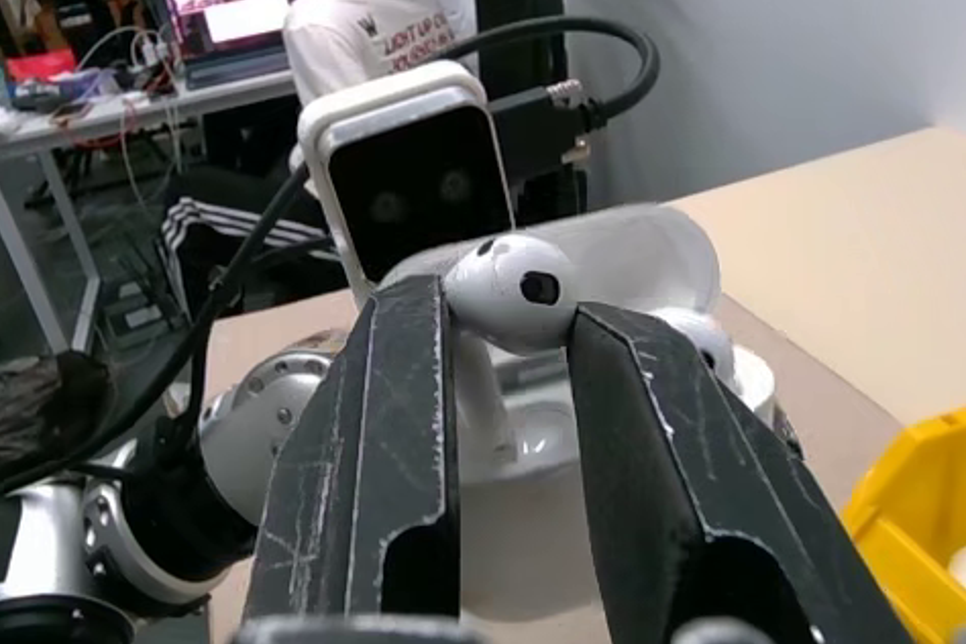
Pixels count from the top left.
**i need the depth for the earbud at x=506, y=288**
Approx. 10 cm

